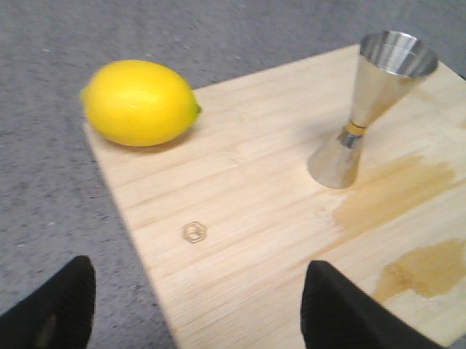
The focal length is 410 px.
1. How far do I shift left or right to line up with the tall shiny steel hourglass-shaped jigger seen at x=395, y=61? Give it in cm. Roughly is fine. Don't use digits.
thirteen centimetres to the right
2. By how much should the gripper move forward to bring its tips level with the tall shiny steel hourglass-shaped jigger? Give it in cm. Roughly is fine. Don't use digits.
seventeen centimetres
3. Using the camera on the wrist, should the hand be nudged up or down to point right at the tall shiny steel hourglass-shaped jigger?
up
